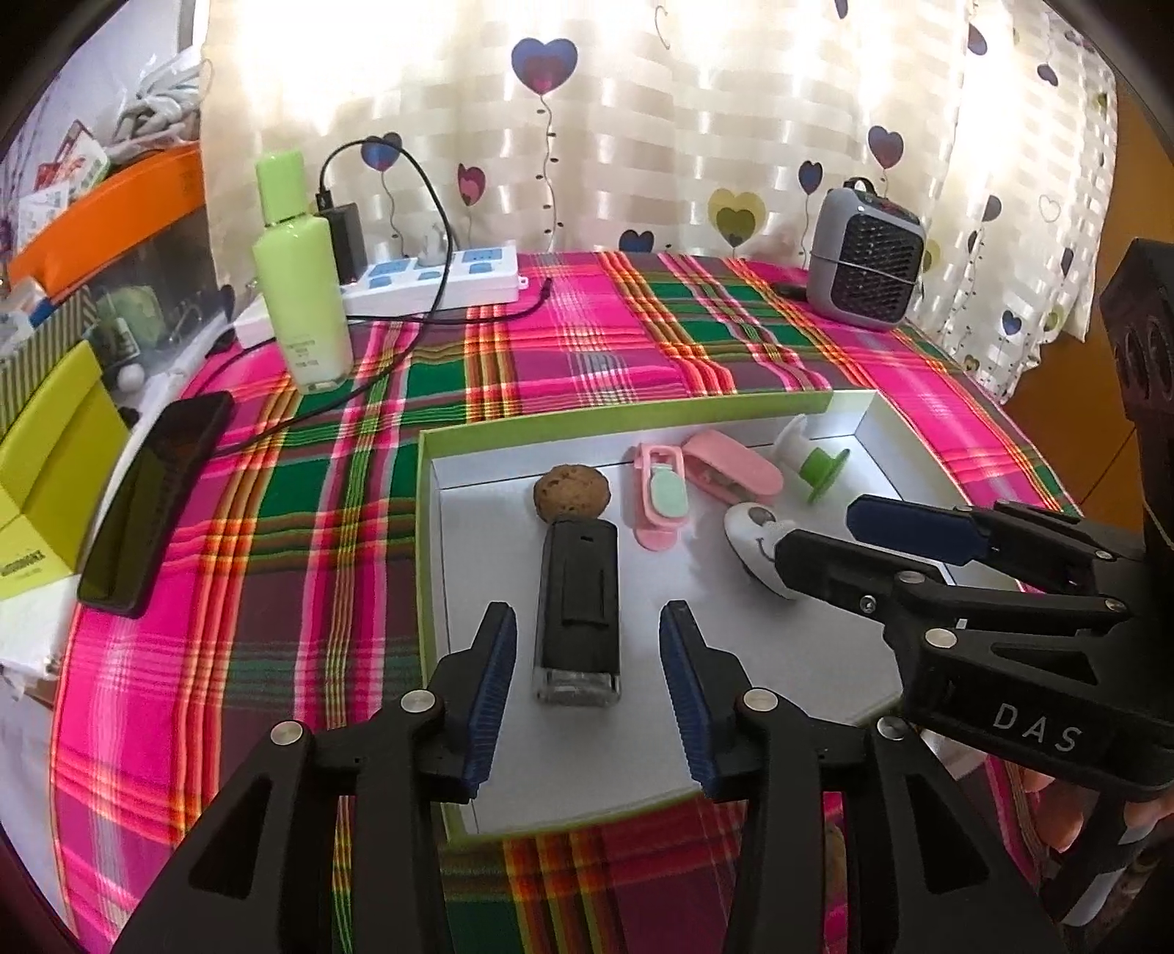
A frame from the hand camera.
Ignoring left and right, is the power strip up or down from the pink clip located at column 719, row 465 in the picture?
Up.
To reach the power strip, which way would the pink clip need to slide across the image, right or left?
Left.
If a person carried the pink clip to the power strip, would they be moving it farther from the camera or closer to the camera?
Farther.
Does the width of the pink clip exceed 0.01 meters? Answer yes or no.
Yes.
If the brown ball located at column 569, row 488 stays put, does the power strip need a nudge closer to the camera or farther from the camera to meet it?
Closer.
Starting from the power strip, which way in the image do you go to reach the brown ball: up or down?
Down.
